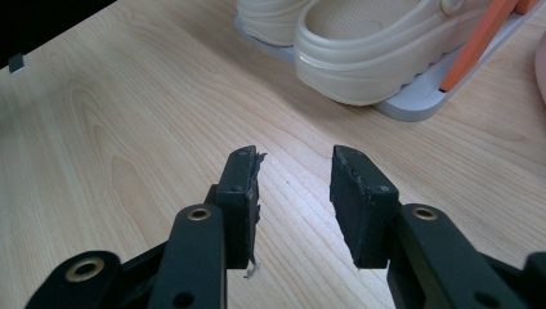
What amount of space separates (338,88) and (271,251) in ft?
0.391

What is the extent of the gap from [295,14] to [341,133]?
116 millimetres

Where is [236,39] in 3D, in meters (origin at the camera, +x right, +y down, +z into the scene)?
(-0.041, -0.132, 0.320)

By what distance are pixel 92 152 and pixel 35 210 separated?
67mm

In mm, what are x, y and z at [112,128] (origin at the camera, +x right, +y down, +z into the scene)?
(-163, -27, 284)

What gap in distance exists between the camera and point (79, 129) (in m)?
0.296

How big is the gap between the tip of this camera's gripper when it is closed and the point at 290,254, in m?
0.086

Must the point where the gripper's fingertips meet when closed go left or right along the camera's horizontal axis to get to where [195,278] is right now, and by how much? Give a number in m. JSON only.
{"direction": "left", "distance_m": 0.023}

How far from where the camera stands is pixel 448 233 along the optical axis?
6.2 cm

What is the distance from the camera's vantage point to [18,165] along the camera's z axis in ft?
0.940

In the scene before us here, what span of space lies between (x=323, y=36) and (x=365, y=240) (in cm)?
18.1

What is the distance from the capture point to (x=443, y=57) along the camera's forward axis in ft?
0.726

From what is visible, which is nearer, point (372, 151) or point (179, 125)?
point (372, 151)

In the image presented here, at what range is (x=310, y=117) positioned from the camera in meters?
0.234

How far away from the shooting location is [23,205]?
0.254m

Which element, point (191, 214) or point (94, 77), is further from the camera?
point (94, 77)

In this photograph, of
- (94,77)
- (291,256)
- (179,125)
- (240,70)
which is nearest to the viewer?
(291,256)

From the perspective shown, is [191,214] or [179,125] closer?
[191,214]

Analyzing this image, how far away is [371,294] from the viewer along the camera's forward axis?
15.5cm

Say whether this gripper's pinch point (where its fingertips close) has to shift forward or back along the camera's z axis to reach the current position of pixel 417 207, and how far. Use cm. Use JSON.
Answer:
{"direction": "back", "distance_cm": 4.1}

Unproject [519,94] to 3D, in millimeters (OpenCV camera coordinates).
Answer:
(180, -43, 202)

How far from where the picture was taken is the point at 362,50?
0.573ft

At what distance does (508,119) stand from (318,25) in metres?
0.150

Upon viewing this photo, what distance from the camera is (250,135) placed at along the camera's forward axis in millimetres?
237

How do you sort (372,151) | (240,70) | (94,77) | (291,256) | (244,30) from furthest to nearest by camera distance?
(94,77)
(244,30)
(240,70)
(372,151)
(291,256)

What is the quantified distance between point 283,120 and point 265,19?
0.092 m

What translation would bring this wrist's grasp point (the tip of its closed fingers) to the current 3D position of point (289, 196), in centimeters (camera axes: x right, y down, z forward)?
(0.3, 2.3, 8.7)
